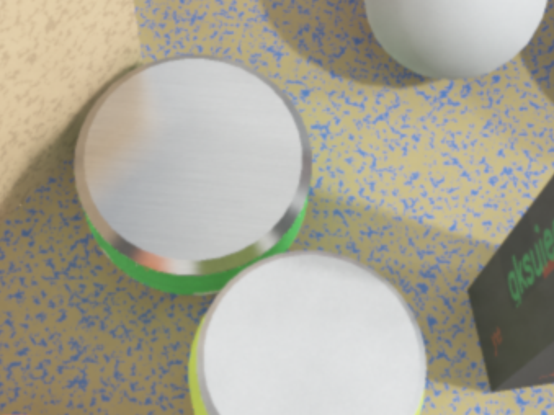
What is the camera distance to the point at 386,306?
30.2 cm

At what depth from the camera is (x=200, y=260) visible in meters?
0.377

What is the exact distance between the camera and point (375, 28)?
1.360 ft

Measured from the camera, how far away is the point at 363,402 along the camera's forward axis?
0.293m

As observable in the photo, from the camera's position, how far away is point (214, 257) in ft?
1.238
